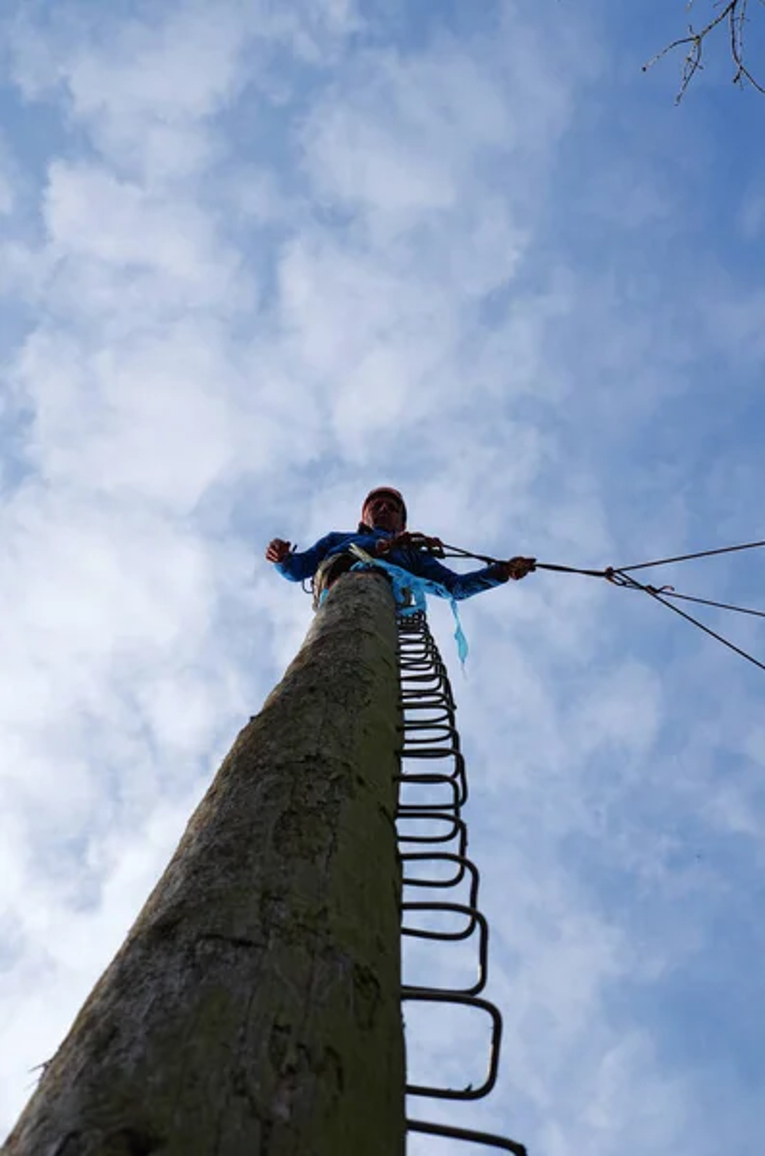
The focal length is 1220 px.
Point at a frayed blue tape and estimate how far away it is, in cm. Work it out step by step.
Position in the image: (417, 596)
Edges: (370, 559), (469, 648)
Apparent size = sqrt((469 - 370)^2 + (648 - 559)^2) = 133 px
Actual size ≈ 53.7 cm
Depth = focal length * actual size / apparent size = 1220 * 53.7 / 133 = 492.6 cm
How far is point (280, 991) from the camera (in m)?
2.219
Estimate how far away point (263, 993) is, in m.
2.210
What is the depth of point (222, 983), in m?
2.213
